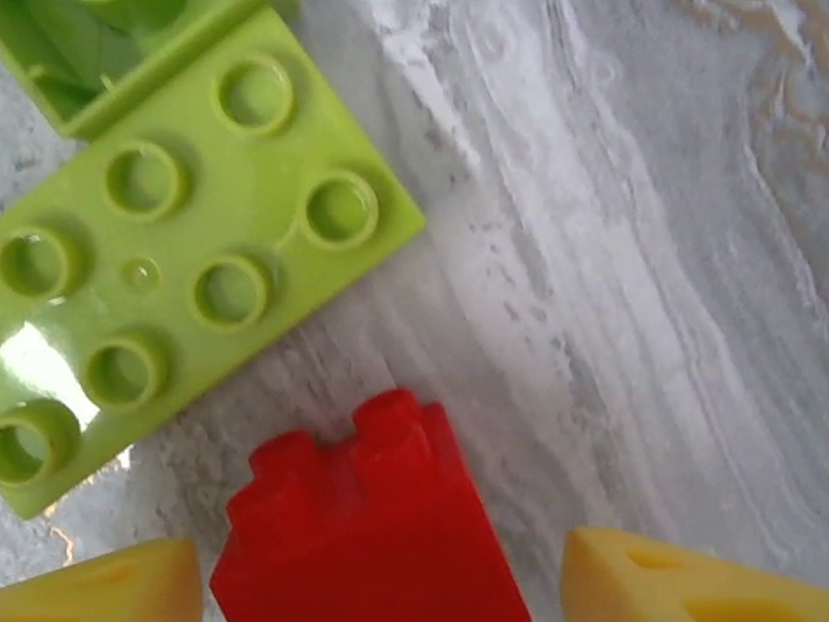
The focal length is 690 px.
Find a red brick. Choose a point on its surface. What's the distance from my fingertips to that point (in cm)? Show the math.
Where the fingertips would meet: at (380, 566), depth ~ 9.3 cm
Red brick: at (371, 578), depth ~ 7.5 cm
Forward = object depth - fingertip depth = 7.5 - 9.3 = -1.8 cm
Right of the fingertips ~ -0.1 cm
Down from the fingertips ~ -0.6 cm
Total distance = sqrt(forward**2 + right**2 + down**2) = sqrt((-1.8)**2 + (-0.1)**2 + (-0.6)**2) = 1.9 cm
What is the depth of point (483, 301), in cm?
10.2
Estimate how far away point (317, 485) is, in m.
0.085
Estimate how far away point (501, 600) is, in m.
0.075
